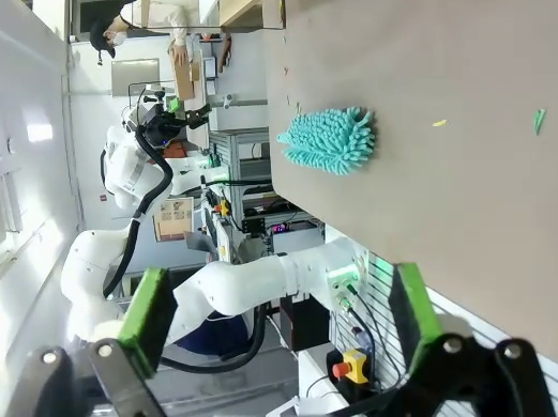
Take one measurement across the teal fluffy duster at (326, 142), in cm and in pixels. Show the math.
Real size ≈ 10.7 cm
Edge pixels: (323, 112), (329, 171)
Size in the image = √((329 − 323)² + (171 − 112)²) = 59 px
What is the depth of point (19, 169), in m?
3.311
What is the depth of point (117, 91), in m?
5.845
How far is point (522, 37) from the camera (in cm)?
31.0
